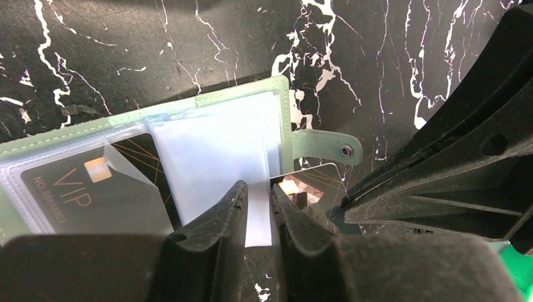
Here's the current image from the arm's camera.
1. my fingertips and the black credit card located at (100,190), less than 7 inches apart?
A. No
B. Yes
B
